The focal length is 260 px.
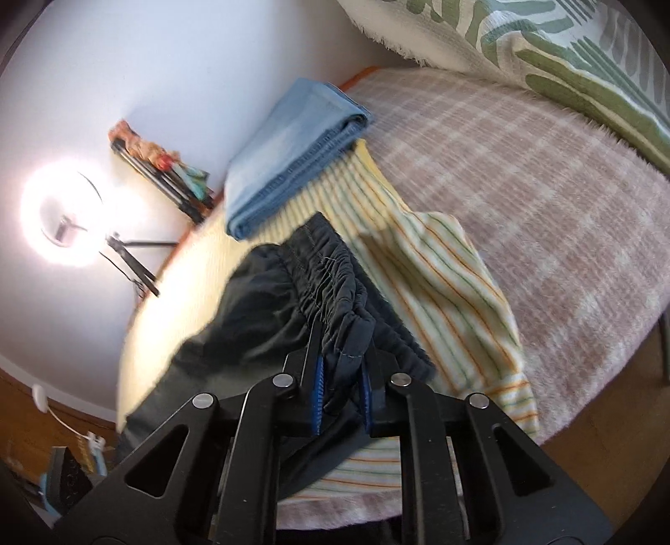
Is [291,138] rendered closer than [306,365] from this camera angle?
No

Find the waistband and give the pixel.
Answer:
(335, 289)

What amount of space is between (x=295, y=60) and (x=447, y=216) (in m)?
0.498

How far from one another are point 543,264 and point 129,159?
669mm

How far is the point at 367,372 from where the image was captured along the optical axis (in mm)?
86

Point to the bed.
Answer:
(565, 218)

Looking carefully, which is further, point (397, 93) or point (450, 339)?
point (397, 93)

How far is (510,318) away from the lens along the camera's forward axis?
5.38 inches

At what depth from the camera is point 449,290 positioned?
0.556 ft

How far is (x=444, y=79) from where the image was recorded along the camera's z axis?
287 mm

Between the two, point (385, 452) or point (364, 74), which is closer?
point (385, 452)

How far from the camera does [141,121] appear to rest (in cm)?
36.9

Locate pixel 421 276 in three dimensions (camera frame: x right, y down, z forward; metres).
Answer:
(0.064, 0.006, 0.186)

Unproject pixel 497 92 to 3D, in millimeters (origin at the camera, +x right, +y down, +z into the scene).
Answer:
(210, -229, 227)

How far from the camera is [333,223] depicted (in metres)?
0.258

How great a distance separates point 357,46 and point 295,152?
0.387 metres

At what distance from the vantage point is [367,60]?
46.0 centimetres

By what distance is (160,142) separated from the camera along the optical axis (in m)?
0.427

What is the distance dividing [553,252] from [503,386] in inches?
4.00
